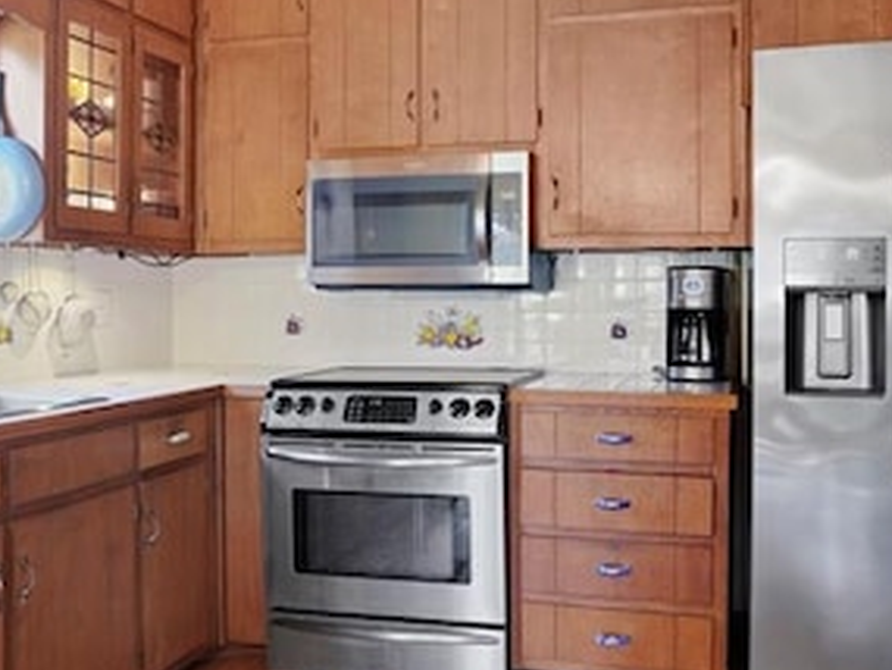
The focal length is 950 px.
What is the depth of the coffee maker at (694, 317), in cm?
298.8
